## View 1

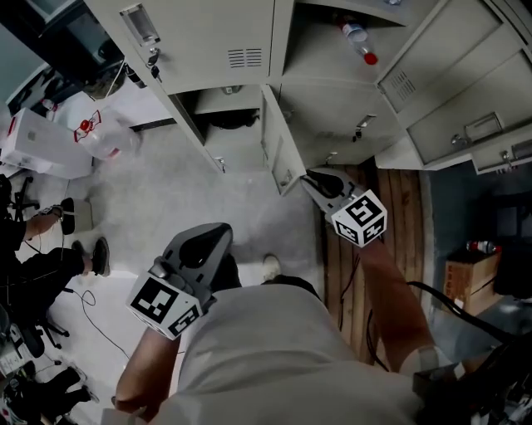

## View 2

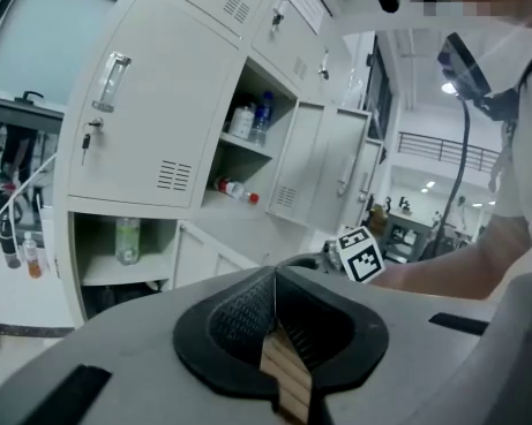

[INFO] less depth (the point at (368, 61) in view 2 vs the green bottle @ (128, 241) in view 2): the green bottle @ (128, 241) in view 2
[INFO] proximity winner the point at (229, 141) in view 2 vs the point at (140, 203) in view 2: the point at (140, 203) in view 2
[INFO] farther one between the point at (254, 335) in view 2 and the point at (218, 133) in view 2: the point at (218, 133) in view 2
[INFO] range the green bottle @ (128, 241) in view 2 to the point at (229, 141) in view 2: 41.7 cm
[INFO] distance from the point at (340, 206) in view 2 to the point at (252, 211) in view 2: 29.1 cm
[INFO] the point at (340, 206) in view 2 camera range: 54.2 cm
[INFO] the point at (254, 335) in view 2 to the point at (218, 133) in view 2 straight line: 41.1 cm
